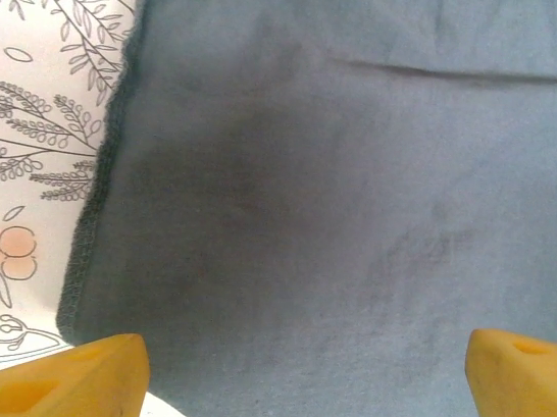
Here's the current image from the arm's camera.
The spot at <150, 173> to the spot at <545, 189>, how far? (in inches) about 7.3 in
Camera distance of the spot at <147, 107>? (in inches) about 5.7 in
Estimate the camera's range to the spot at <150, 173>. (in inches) about 5.6 in
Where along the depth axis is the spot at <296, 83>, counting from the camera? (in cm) about 15.9 cm
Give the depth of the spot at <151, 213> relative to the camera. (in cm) about 14.0 cm
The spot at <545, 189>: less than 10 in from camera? yes
